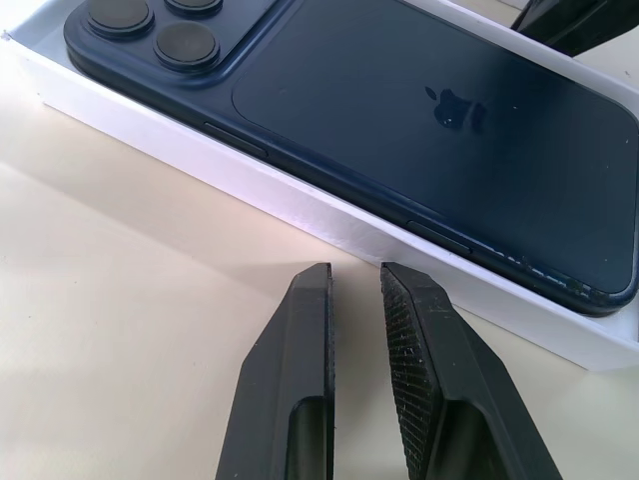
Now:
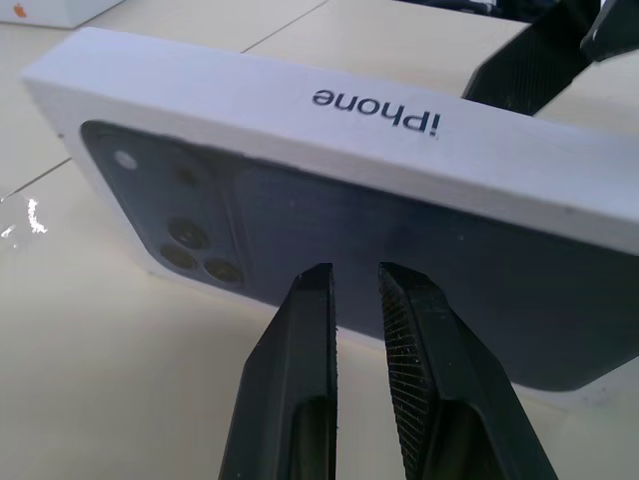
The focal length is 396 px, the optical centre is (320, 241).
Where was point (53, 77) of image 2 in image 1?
out of view
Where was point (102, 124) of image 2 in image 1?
out of view
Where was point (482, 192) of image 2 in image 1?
moved
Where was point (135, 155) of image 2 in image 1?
out of view
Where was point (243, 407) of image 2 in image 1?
on the gripper
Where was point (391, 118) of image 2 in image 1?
out of view
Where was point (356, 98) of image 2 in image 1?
out of view
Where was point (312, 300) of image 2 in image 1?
on the gripper
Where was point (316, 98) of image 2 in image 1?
out of view
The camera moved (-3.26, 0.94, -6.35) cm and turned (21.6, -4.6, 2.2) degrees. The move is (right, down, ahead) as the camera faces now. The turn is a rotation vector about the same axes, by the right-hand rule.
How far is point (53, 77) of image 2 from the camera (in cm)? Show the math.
Same point in image 1: out of view, so can't triangulate
Estimated depth ≈ 9.5 cm
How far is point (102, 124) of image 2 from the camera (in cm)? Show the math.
Same point in image 1: out of view, so can't triangulate
Estimated depth ≈ 10.0 cm
